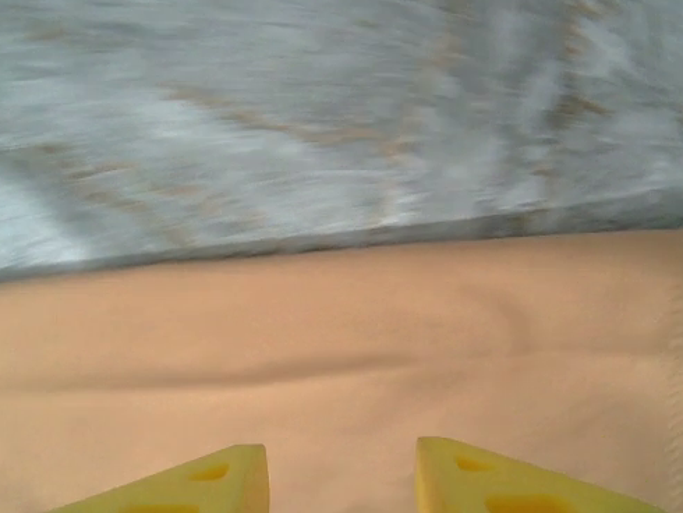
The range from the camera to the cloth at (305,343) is 164 mm.
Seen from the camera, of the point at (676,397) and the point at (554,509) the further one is the point at (676,397).
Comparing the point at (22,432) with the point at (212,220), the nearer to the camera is the point at (212,220).
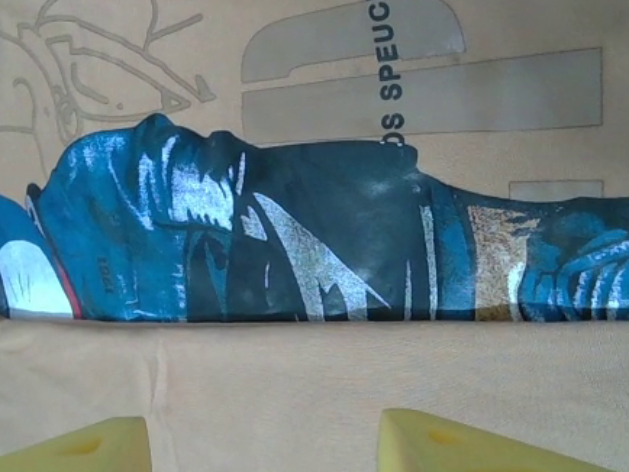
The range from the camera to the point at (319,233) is 174 mm.
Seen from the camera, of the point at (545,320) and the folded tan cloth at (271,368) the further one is the folded tan cloth at (271,368).
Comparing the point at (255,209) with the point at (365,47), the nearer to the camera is the point at (365,47).
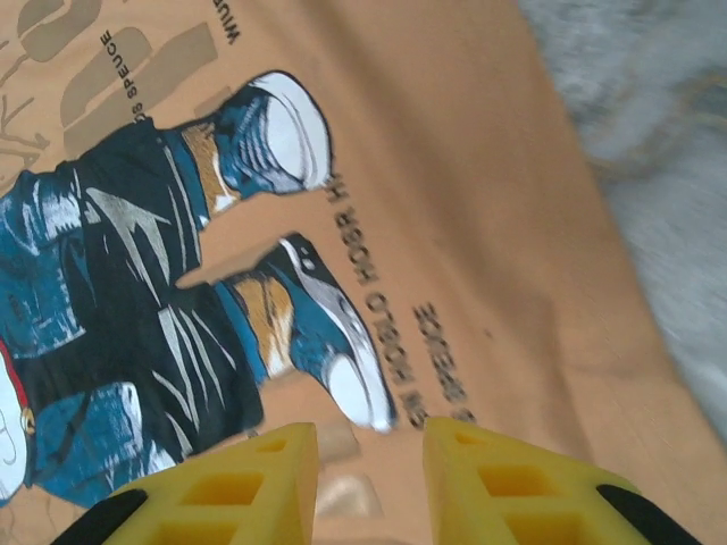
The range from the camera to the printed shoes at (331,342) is 172 mm.
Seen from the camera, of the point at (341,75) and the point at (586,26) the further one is the point at (341,75).
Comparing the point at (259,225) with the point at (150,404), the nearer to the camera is the point at (259,225).
